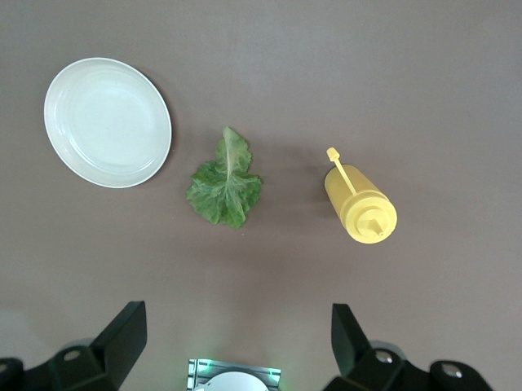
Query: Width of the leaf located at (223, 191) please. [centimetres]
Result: 10.9 cm
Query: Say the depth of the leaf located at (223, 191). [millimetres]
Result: 522 mm
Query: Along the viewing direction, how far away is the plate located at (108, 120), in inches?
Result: 19.8 in
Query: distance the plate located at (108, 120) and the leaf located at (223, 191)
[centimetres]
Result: 21.8 cm
